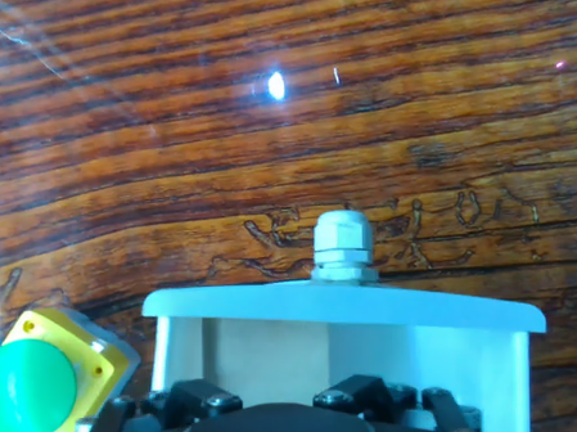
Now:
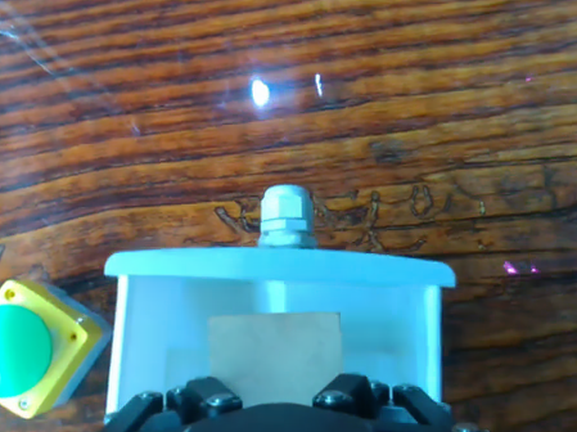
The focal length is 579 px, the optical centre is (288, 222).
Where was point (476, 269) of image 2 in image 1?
[531, 281]
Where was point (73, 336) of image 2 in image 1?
[98, 370]
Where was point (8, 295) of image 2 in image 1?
[27, 327]
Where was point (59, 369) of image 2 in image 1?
[84, 408]
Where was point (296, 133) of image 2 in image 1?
[328, 138]
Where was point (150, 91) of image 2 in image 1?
[172, 99]
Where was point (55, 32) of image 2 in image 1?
[70, 38]
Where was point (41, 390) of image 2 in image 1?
[66, 430]
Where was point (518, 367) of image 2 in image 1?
out of view
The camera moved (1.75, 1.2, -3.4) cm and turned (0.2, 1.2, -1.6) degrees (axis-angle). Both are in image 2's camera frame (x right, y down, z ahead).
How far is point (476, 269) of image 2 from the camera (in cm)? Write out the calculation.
Same point in image 1: (531, 281)
Lens distortion: small
Without the rotation = (531, 281) rotated by (-0.2, -1.2, 1.6) degrees = (515, 289)
Disparity in x = 515 - 476 = 39 px
Pixels from centre = 515 - 288 = 227 px
Depth = (focal length × move right - pixels from centre × move ahead) / disparity = (579 × 1.75 - 227 × (-3.4)) / 39 = (1013.25 - (-771.8)) / 39 = 1785.05 / 39 = 45.8 cm
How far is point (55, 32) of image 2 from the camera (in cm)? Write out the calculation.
Same point in image 1: (70, 38)
Lens distortion: small
Without the rotation = (70, 38) rotated by (-0.2, -1.2, 1.6) degrees = (62, 33)
Disparity in x = 62 - 55 = 7 px, too small to triangulate
Estimated depth ≈ 49.7 cm
